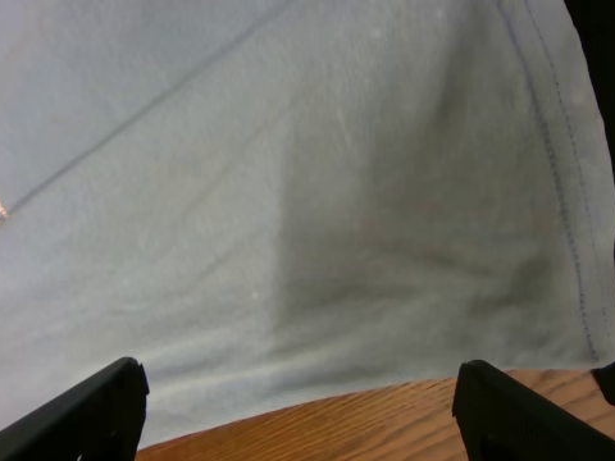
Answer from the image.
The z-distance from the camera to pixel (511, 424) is 7 cm.
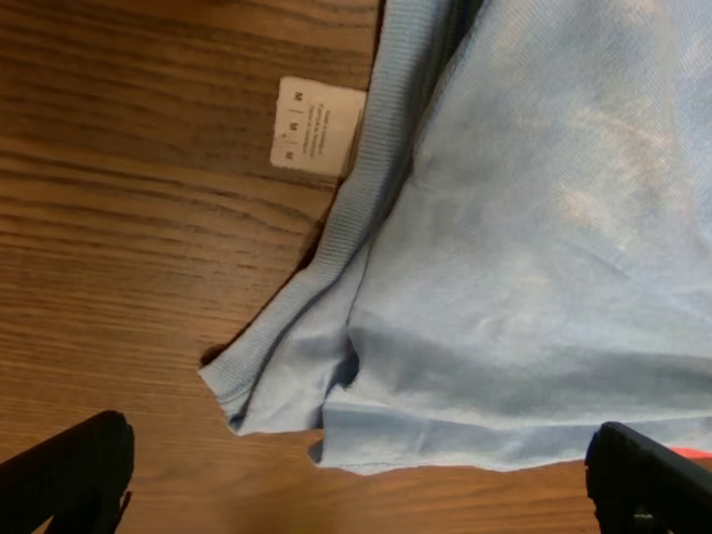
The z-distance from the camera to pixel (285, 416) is 22 cm.
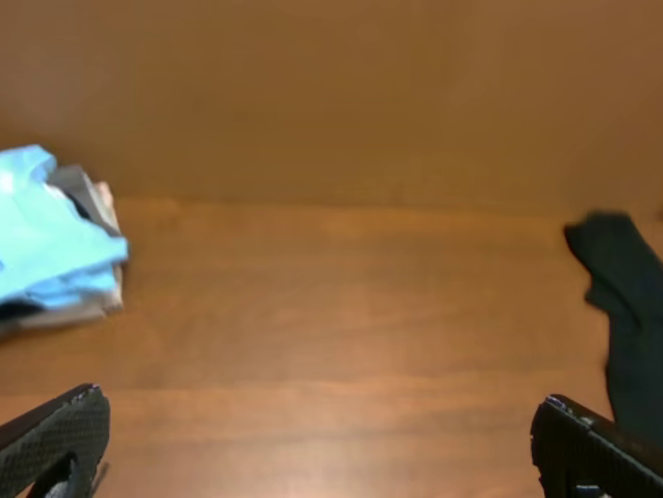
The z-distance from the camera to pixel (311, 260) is 79 cm.
